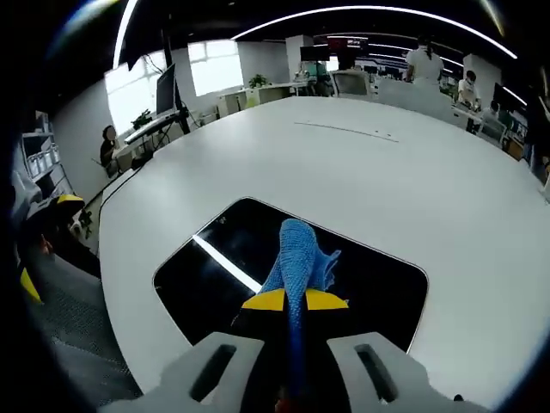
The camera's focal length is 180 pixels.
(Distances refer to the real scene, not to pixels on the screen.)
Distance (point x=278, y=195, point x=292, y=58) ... 675 cm.
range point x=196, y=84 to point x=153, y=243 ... 518 cm.
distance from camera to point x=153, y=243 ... 19 cm.
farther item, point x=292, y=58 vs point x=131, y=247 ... Point x=292, y=58.
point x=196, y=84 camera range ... 353 cm.
